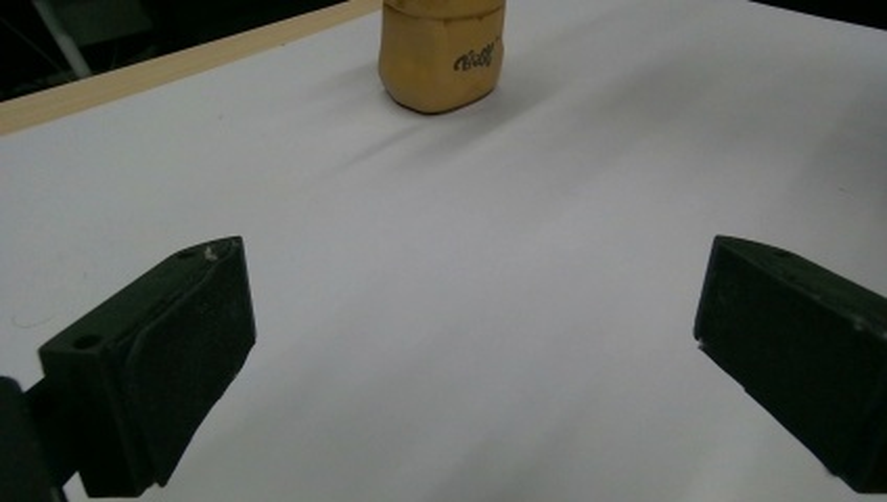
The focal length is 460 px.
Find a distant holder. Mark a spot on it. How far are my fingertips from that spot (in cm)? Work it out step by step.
Where the fingertips would meet: pixel (484, 259), depth ≈ 11.2 cm
Distant holder: pixel (442, 57), depth ≈ 26.9 cm
Forward = object depth − fingertip depth = 26.9 − 11.2 = 15.7 cm
Right of the fingertips ≈ -1.1 cm
Down from the fingertips ≈ -11.7 cm
Straight-line distance = √(forward² + right² + down²) = √(15.7² + (-1.1)² + (-11.7)²) = 19.6 cm
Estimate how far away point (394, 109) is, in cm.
30.4
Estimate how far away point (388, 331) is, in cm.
18.4
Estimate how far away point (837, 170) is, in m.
0.264
